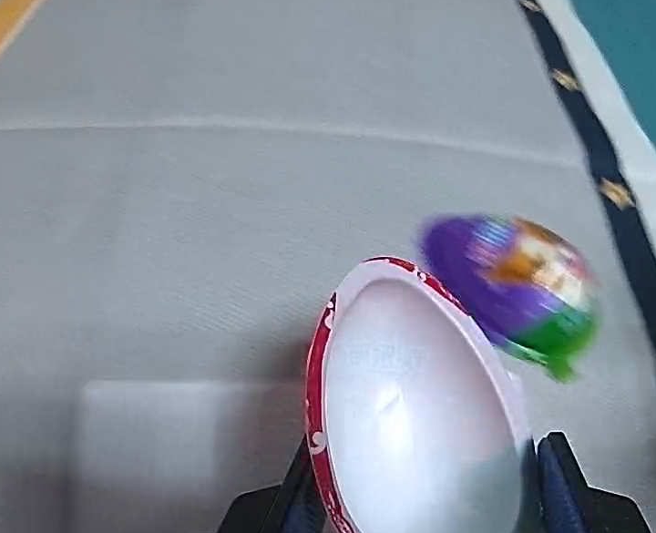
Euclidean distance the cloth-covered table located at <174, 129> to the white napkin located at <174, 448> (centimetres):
13.4
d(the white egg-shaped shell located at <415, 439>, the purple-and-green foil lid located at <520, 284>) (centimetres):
8.4
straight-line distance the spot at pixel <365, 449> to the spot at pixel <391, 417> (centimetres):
0.9
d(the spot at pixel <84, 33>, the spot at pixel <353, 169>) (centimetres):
18.4
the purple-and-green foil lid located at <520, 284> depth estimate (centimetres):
17.0
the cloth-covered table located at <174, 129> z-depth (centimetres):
22.8
